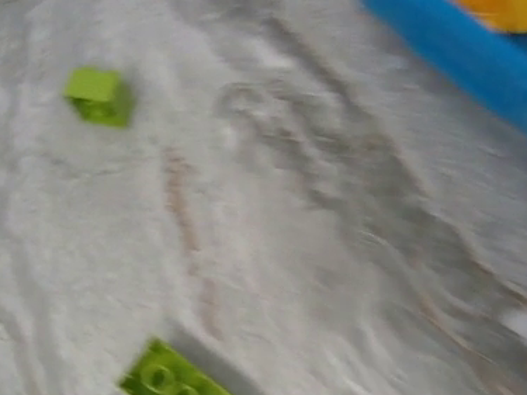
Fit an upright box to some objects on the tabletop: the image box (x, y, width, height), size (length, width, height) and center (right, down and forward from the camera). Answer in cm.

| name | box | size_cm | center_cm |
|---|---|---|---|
| small green block | [65, 66, 70, 62] | [3.2, 2.3, 3.1] | [-9.9, -6.0, 34.7] |

